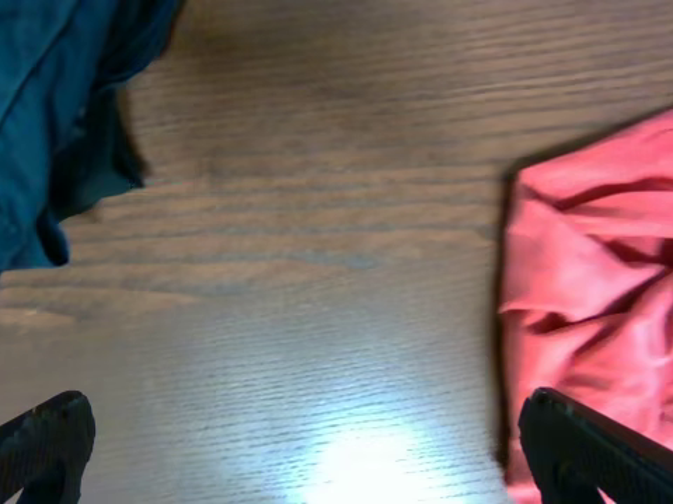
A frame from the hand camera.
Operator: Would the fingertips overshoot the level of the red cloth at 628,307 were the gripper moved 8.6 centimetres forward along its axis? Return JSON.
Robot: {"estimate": false}
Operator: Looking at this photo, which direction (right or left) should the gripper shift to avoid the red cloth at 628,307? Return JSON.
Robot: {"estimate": "left"}
